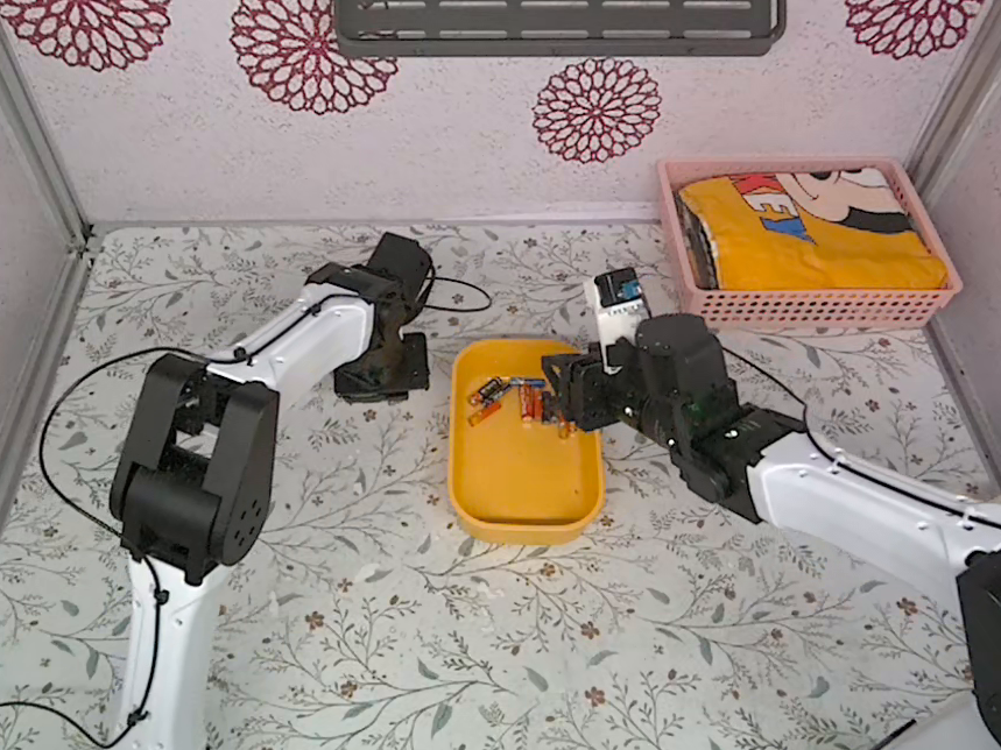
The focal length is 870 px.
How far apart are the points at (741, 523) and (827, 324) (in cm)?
31.4
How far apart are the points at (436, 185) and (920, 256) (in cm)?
64.2
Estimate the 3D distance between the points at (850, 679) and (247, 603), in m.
0.60
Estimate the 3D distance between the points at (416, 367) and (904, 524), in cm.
51.5
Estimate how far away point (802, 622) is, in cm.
88.5
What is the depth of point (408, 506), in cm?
96.9
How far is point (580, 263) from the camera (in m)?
1.21
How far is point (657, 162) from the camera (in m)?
1.22
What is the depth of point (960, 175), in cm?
115.6
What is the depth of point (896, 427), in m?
1.03
